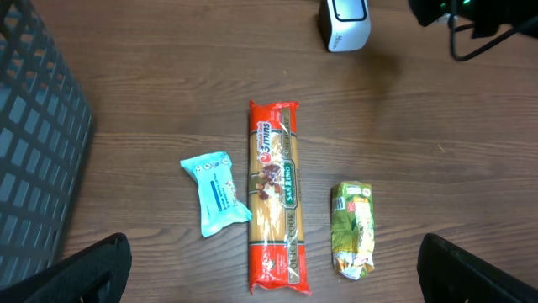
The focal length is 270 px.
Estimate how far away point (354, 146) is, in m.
0.511
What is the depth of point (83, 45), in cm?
53.0
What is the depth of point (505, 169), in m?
0.532
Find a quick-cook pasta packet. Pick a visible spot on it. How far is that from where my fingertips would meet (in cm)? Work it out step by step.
Where the fingertips would meet: at (267, 249), depth ≈ 9.5 cm
Quick-cook pasta packet: at (277, 257), depth ≈ 38.6 cm
Ahead = object depth - fingertip depth = 38.6 - 9.5 = 29.1 cm
Right of the fingertips ≈ 1.2 cm
Down from the fingertips ≈ 11.6 cm
Total distance = √(ahead² + right² + down²) = √(29.1² + 1.2² + 11.6²) = 31.3 cm
